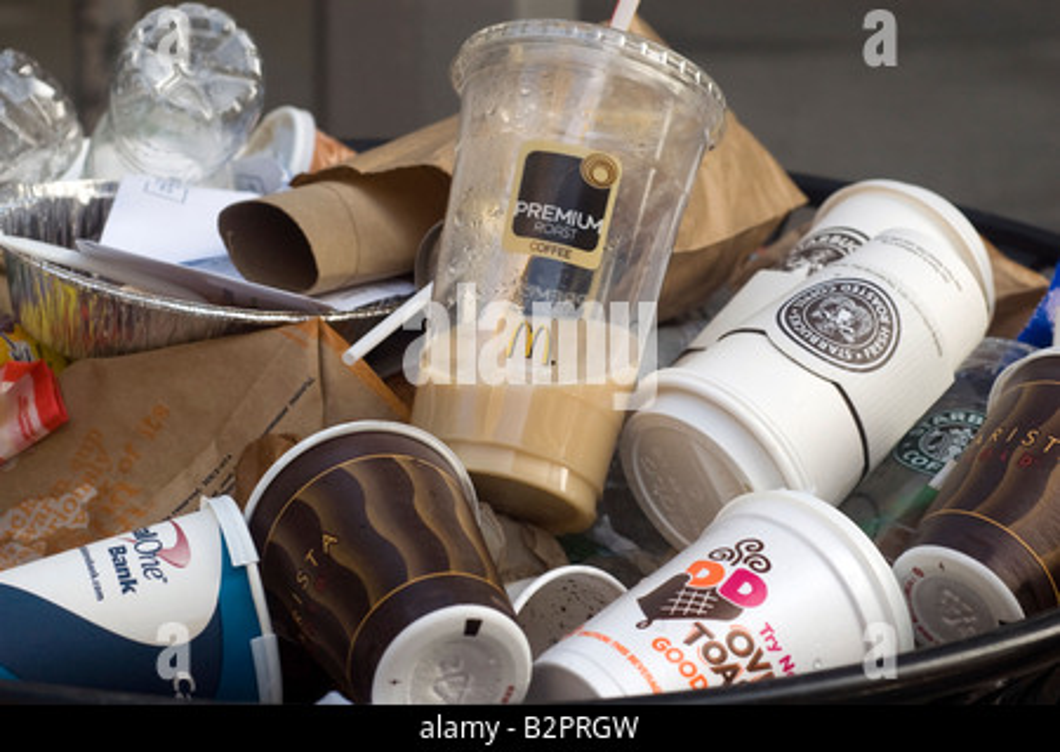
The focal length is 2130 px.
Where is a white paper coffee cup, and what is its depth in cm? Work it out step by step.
Location: (740, 609)
Endpoints: (538, 670), (886, 566)
Size in the image = sqrt((886 - 538)^2 + (670 - 566)^2) = 363 px
Physical size ≈ 11.5 cm
Distance from the camera = focal length * physical size / size in the image = 2130 * 11.5 / 363 = 67.5 cm
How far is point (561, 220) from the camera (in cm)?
76.1
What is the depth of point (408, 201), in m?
0.877
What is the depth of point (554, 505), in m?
0.775
